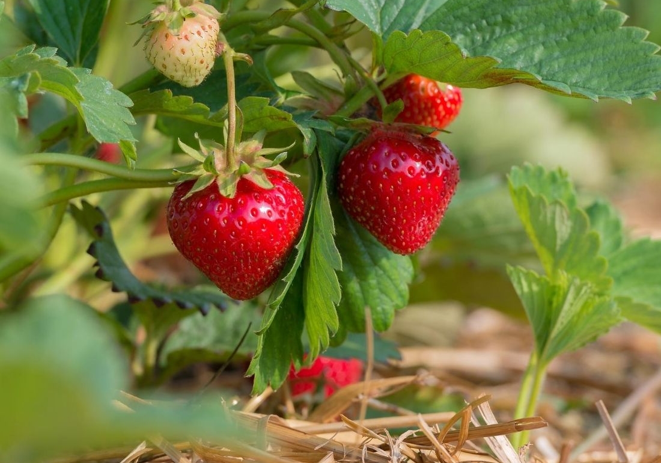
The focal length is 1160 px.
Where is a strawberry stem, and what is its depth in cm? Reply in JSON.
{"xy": [231, 105], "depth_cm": 28.2}
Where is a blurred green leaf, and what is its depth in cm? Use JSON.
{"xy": [127, 278], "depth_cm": 33.5}
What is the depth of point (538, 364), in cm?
35.5
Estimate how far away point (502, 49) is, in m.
0.30
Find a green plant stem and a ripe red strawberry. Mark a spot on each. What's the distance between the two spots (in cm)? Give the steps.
Green plant stem: pixel (101, 167), depth: about 29.2 cm
Ripe red strawberry: pixel (238, 231), depth: about 29.1 cm
Difference in the image plane: about 3.8 cm
Depth difference = 29.2 - 29.1 = 0.1 cm
Straight-line distance = sqrt(difference in the image plane^2 + depth difference^2) = sqrt(3.8^2 + 0.1^2) = 3.8 cm
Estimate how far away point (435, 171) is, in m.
0.31
